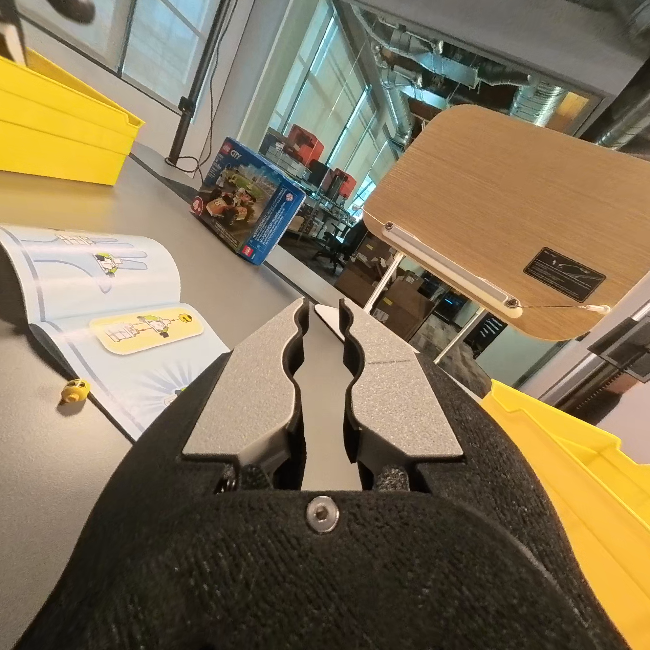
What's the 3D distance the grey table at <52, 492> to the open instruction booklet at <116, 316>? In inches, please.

4.6 in

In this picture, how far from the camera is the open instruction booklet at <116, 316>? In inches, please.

7.6 in

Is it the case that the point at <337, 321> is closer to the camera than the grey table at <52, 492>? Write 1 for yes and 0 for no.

0

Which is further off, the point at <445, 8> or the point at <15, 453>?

the point at <445, 8>

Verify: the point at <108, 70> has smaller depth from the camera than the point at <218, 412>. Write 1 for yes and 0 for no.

0

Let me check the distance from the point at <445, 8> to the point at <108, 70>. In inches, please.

109.9 in

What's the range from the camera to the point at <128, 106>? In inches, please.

96.5 in

